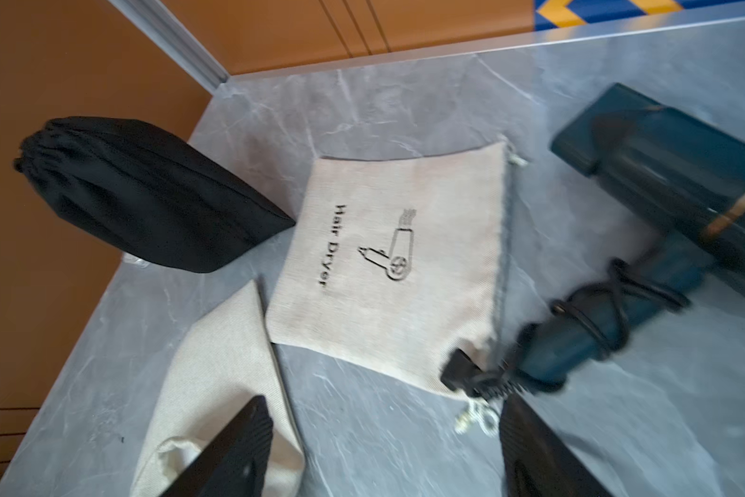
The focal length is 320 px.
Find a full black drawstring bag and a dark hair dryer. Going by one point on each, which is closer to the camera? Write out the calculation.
Full black drawstring bag: at (147, 193), depth: about 29.1 cm
Dark hair dryer: at (707, 189), depth: about 18.6 cm
Compare the depths: 18.6 < 29.1
Answer: dark hair dryer
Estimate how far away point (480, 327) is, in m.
0.254
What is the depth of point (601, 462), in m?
0.204
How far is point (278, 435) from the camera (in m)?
0.292
